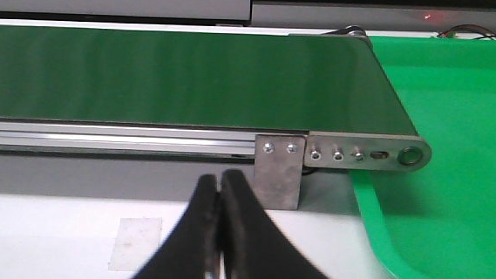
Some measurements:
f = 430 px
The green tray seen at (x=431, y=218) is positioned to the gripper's right.
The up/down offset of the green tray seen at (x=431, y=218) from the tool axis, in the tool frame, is 127 millimetres down.
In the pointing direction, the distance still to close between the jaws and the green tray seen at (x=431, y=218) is 164 millimetres.
